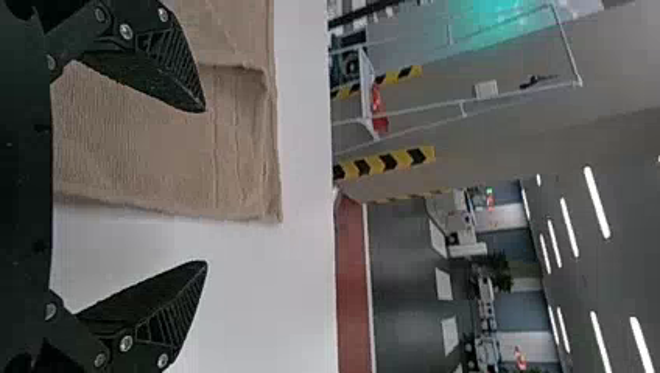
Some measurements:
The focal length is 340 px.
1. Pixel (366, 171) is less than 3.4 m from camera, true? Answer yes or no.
yes
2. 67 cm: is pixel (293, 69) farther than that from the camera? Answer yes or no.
no
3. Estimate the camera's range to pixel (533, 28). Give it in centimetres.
210.2 cm
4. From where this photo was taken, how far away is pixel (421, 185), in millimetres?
2635 mm
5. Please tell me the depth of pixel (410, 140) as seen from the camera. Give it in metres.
2.204 m
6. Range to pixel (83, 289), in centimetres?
20.4 cm
